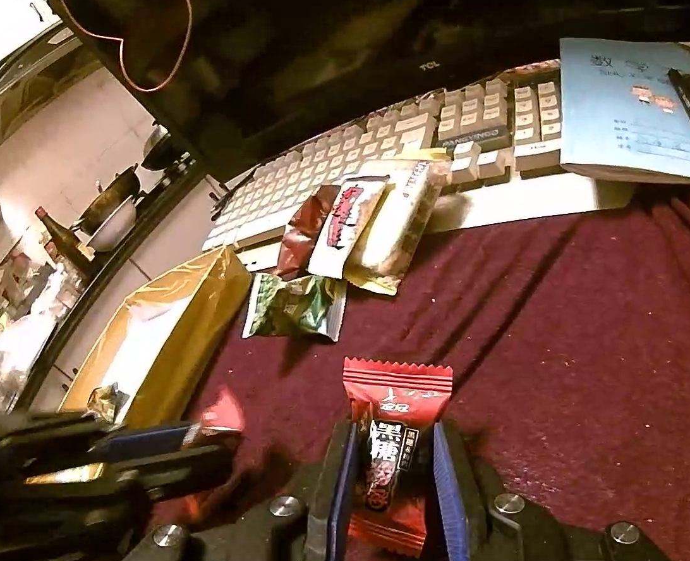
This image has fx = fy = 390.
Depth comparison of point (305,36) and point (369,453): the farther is point (305,36).
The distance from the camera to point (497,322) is 162mm.
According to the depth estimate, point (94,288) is 943mm from the camera.
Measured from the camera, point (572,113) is 183mm away.
